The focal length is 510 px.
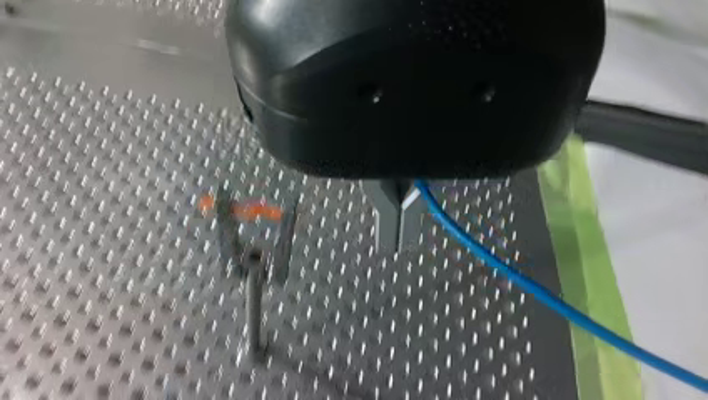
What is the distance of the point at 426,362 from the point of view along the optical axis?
34.6 centimetres

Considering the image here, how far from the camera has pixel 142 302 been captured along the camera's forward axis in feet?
1.100

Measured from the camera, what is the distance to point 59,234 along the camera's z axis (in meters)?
0.352

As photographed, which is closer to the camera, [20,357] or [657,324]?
[20,357]

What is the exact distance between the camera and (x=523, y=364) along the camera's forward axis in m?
0.358

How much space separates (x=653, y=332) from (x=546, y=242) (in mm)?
103

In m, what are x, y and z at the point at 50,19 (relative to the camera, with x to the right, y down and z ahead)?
(-0.290, -0.185, 0.477)

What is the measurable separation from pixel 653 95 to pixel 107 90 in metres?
0.567

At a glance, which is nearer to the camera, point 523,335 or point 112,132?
point 523,335

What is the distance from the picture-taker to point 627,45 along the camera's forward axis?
0.634 meters

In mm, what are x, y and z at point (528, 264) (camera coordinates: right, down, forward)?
(136, 39, 409)

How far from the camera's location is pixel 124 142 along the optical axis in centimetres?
40.9

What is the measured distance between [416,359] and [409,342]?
1.2 centimetres

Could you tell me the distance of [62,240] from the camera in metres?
0.350

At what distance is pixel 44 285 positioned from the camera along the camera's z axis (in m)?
0.330

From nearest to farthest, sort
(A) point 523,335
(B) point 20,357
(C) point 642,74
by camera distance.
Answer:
(B) point 20,357 → (A) point 523,335 → (C) point 642,74

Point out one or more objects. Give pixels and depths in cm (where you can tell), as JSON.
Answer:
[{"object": "dark post", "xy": [254, 314], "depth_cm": 27.7}, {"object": "table", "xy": [101, 207], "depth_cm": 36.9}, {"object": "cable", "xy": [533, 289]}, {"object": "clip", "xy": [251, 227], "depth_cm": 38.2}]
